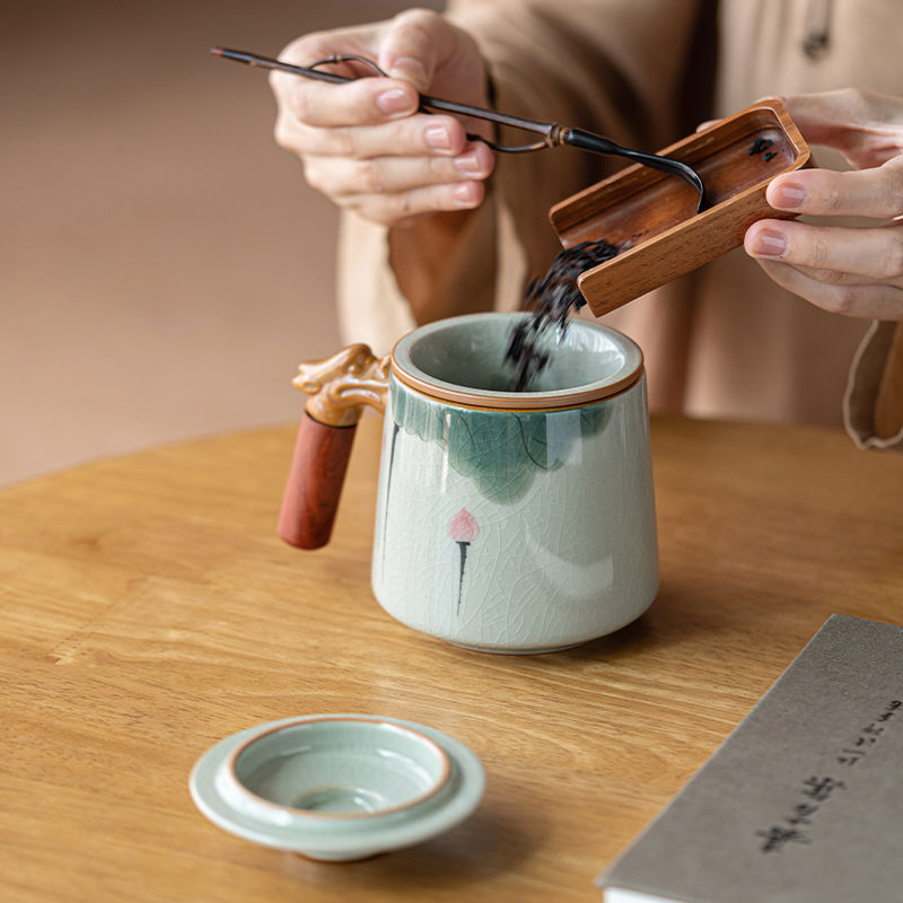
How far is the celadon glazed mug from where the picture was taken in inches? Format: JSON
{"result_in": 23.5}
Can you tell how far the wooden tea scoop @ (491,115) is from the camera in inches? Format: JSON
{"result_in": 26.0}
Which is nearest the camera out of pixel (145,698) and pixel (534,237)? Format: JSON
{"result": "pixel (145,698)"}
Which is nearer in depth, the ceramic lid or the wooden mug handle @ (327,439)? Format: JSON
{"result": "ceramic lid"}
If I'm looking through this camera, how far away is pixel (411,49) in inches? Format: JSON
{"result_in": 30.5}
